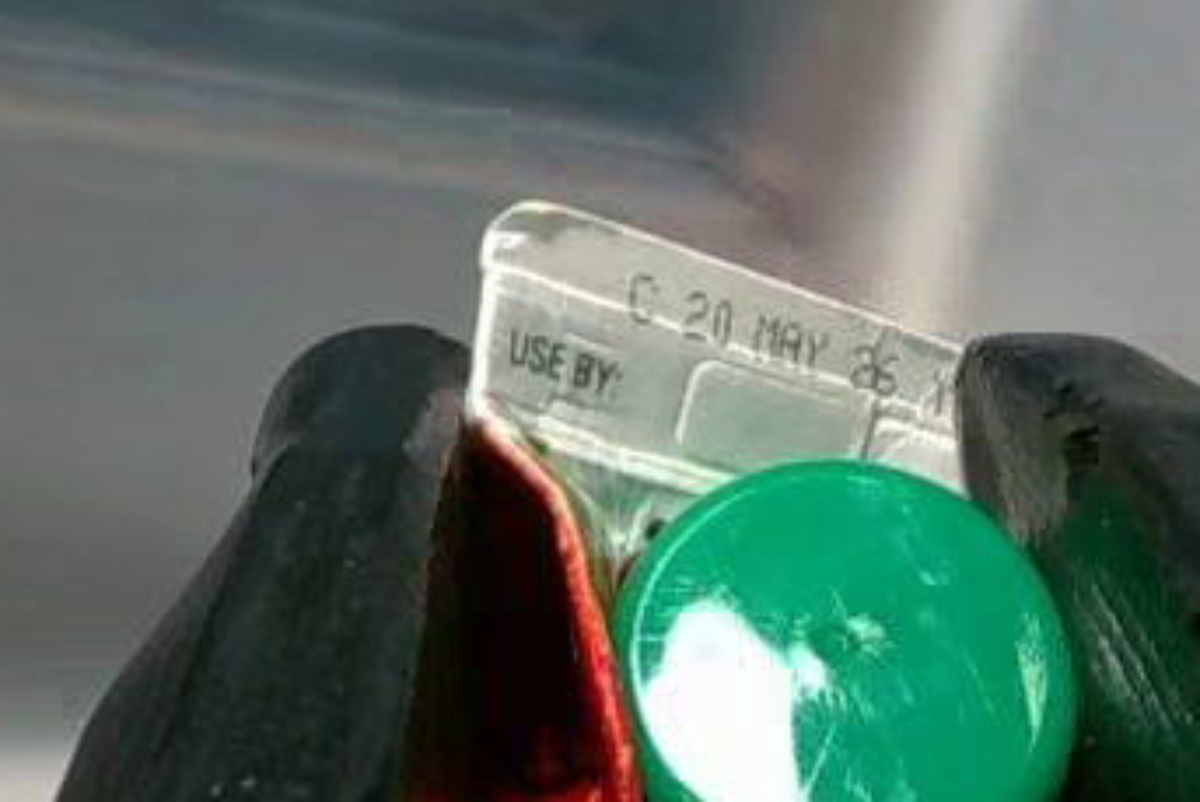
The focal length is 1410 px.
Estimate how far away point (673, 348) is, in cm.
9.9
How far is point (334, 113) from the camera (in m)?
0.384
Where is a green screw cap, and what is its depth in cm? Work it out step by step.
Position in the image: (844, 712)
Edges: (643, 764), (1072, 678)
Apparent span = √((1072 - 643)² + (764 - 678)²) = 438 px
True span ≈ 2.3 cm
Depth = focal length · true span / apparent span = 1410 · 2.3 / 438 = 7.4 cm
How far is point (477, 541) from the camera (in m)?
0.079
